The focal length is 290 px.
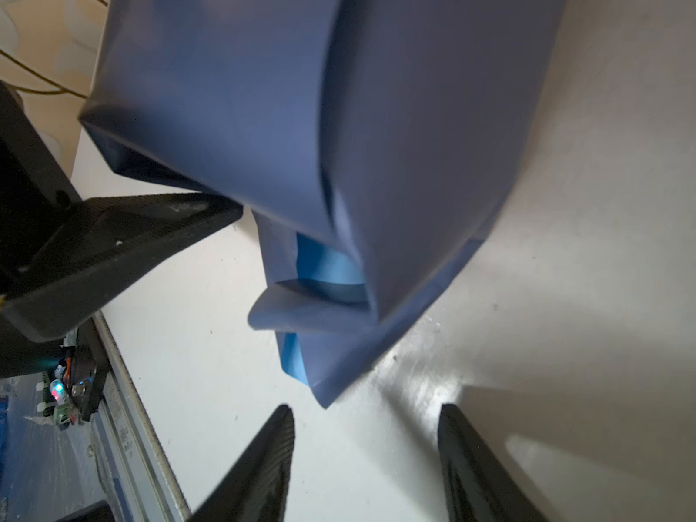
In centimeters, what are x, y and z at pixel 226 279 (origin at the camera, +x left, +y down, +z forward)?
(7.5, 1.0, 18.9)

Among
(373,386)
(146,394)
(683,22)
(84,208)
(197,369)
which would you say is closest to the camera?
(683,22)

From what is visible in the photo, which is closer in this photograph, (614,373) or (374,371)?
(614,373)

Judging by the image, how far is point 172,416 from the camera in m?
0.219

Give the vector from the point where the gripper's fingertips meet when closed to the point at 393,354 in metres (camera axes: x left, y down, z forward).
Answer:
(-0.013, -0.015, 0.017)

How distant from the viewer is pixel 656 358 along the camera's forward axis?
6.7 centimetres

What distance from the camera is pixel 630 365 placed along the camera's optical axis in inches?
2.76

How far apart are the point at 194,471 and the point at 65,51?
0.622m

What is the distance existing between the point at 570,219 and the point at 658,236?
0.019 metres

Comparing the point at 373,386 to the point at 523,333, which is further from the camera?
the point at 373,386

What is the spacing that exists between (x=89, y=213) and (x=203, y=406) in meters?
0.123

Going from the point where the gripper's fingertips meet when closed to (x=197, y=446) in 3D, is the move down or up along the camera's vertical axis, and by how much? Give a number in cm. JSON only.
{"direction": "down", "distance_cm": 6.2}

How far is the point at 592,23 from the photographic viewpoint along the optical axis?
7.8 centimetres

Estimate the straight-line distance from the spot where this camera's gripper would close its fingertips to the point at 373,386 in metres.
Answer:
0.023

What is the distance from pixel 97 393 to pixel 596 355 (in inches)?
15.45

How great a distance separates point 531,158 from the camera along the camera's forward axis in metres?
0.086

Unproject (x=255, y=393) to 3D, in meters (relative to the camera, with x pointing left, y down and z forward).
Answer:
(0.049, 0.067, 0.163)

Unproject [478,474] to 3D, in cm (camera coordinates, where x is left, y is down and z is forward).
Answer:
(-3.2, 4.8, 7.0)

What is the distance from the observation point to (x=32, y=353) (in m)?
0.328

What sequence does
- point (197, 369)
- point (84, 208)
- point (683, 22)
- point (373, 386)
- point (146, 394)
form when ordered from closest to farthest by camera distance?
point (683, 22) → point (373, 386) → point (84, 208) → point (197, 369) → point (146, 394)

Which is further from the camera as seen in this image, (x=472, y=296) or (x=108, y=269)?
(x=108, y=269)

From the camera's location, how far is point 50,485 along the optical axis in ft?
1.240

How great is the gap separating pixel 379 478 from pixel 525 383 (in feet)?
0.217

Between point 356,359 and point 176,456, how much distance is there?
174mm

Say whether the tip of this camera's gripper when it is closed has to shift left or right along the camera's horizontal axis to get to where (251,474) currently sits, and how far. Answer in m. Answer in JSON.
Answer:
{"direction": "left", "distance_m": 0.026}

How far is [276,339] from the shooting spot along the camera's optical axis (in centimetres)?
15.4

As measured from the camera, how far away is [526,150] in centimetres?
8.7
